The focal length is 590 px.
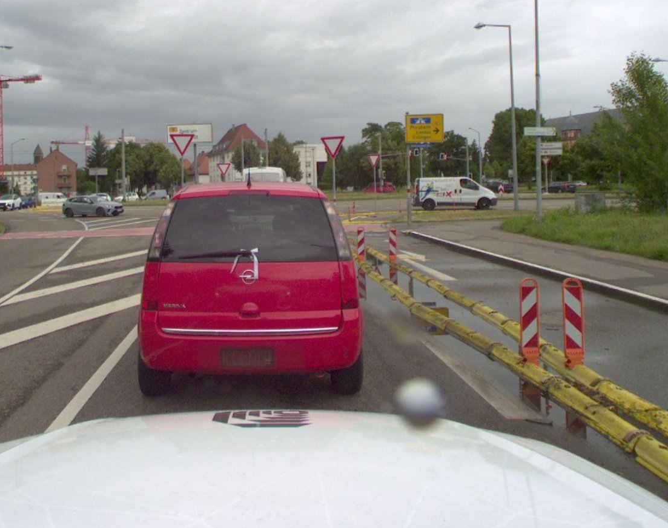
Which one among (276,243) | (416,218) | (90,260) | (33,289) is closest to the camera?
(276,243)

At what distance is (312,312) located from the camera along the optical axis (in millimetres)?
4119

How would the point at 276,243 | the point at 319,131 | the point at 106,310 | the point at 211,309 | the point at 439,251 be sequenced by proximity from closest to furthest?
the point at 211,309 → the point at 276,243 → the point at 106,310 → the point at 439,251 → the point at 319,131

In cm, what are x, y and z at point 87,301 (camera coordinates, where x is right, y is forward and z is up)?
(-357, 811, -53)

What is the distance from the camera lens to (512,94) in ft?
101

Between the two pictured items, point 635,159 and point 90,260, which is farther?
point 635,159

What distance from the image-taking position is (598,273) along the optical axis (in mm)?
10316

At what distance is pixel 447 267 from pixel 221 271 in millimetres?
8269

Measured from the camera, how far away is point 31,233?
966 inches

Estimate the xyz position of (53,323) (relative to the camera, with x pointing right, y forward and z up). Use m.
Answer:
(-3.37, 6.71, -0.70)

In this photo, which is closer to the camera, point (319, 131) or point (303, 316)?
point (303, 316)

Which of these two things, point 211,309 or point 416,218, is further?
point 416,218

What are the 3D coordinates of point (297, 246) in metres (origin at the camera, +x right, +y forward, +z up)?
(-0.28, 4.05, 0.12)

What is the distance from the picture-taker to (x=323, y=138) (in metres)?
19.1

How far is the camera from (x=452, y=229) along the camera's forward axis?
68.5 feet

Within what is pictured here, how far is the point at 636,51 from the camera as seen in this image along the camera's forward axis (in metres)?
23.8

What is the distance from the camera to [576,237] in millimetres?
14549

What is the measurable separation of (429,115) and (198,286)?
2087cm

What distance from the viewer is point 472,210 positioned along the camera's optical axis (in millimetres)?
31790

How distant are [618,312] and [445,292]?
82.9 inches

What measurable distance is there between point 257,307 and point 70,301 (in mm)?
5213

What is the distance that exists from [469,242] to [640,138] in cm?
1041

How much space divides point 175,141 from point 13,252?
5.92m
